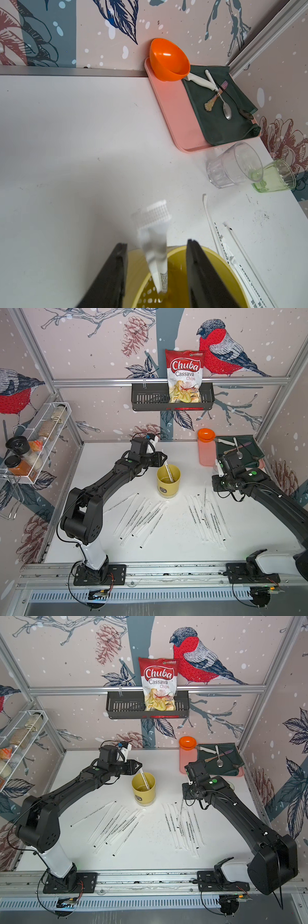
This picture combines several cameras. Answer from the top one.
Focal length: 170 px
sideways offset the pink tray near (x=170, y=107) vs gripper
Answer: Should be 3.2 centimeters to the right.
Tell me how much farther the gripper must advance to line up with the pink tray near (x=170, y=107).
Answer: 37.5 centimeters or so.
